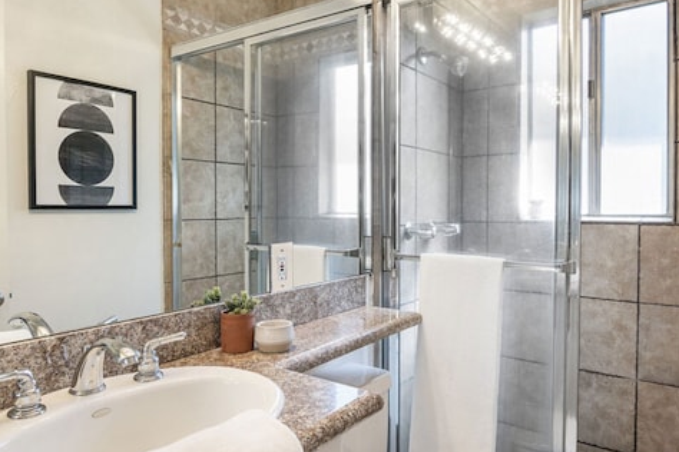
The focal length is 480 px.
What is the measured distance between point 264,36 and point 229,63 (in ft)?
0.57

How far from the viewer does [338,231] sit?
1.74 m

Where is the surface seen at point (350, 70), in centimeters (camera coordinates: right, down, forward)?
(4, -57, 175)

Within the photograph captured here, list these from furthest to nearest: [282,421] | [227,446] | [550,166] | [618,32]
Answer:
[618,32], [550,166], [282,421], [227,446]

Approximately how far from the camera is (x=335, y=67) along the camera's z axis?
1.73 meters

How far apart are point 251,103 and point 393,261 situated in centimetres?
74

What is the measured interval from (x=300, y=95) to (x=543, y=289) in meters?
1.02

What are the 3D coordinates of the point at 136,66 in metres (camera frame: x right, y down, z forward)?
(-0.46, -0.37, 1.13)

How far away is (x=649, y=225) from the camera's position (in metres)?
1.95

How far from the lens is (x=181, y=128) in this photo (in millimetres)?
1223

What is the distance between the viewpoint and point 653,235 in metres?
1.94

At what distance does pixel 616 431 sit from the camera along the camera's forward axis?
6.71ft

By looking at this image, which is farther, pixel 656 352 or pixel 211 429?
pixel 656 352

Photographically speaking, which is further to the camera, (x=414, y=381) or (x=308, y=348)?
(x=414, y=381)

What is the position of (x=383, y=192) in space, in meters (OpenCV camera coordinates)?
(0.16, -0.13, 1.77)

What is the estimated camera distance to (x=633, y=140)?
2096 millimetres

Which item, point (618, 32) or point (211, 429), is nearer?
point (211, 429)

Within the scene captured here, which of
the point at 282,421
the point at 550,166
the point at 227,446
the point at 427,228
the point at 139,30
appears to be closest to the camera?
the point at 227,446

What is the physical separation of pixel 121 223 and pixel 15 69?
362mm

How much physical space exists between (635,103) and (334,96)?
1390mm

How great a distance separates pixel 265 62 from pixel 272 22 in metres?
0.12

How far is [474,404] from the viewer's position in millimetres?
1508

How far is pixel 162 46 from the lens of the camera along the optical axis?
3.86ft
